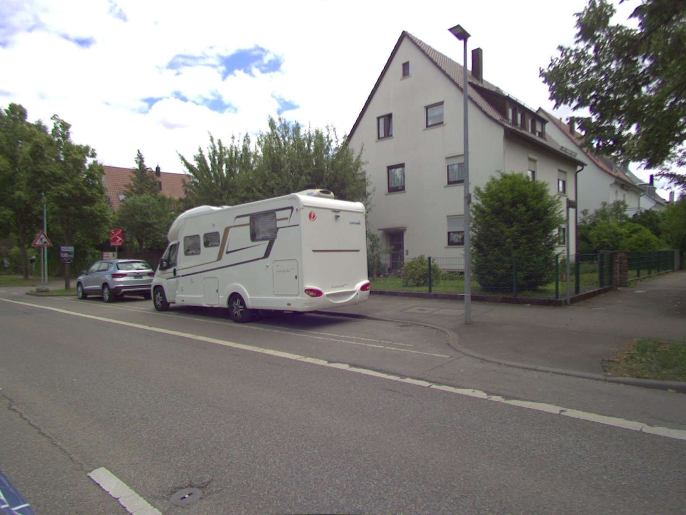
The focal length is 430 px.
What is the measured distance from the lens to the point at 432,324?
9.45 metres

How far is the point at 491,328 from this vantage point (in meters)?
8.44

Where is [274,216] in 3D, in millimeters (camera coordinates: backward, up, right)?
(-9383, 879, -1521)

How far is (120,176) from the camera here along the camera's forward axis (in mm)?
50158

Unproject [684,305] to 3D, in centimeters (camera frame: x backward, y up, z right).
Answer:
(-1067, -112, 821)

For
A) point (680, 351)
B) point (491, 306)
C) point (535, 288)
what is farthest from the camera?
point (535, 288)

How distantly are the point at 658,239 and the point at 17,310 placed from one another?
113 ft

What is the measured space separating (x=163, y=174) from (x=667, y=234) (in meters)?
51.8

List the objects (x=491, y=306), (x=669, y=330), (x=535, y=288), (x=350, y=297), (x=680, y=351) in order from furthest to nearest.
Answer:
(x=535, y=288) → (x=491, y=306) → (x=350, y=297) → (x=669, y=330) → (x=680, y=351)

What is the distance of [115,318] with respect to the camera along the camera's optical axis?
11518 mm

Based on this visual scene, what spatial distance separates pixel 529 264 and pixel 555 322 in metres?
3.45

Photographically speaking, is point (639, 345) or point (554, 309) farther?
point (554, 309)

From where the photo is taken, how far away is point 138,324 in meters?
10.0

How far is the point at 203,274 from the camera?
36.0ft

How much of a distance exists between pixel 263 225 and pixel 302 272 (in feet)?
5.20

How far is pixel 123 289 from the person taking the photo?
15525 millimetres

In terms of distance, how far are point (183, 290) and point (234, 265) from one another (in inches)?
95.1

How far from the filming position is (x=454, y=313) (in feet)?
33.6

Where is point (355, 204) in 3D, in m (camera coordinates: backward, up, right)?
(-10.23, 1.22, 0.29)

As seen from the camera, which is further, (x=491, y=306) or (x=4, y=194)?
(x=4, y=194)

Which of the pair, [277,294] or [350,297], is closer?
[277,294]

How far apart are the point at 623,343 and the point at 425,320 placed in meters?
3.93

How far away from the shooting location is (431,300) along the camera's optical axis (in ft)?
41.2
